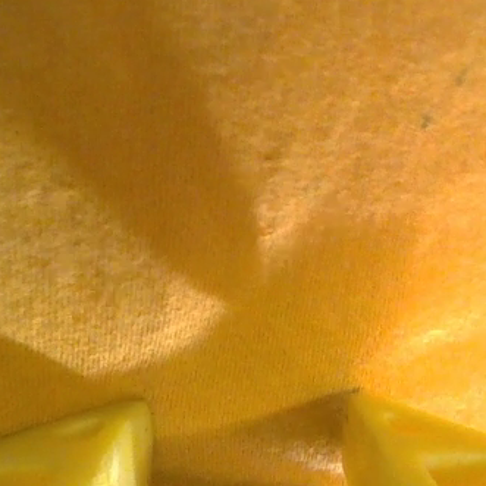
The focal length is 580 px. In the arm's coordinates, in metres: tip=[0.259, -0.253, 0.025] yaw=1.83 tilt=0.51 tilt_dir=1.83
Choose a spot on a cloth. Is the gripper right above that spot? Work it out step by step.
Cloth: pixel (232, 146)
Where the gripper would land: (240, 426)
Error right in the image ≈ -0.001 m
Error up in the image ≈ 0.049 m
Image right, in the arm's axes = (cos(yaw), sin(yaw)) = (cos(1.83), sin(1.83)) = (-0.256, 0.967)
Image up, in the arm's axes = (-sin(yaw), cos(yaw)) = (-0.967, -0.256)
Move = error right × image right + error up × image up = -0.001 × (-0.256, 0.967) + 0.049 × (-0.967, -0.256) = (-0.047, -0.014) m
New position = tip + move = (0.259, -0.253) + (-0.047, -0.014) = (0.212, -0.267) m
Distance to move = √((-0.047)² + (-0.014)²) = 0.049 m
Lined up (within 0.02 m)? 0.049 ≥ 0.02, so no
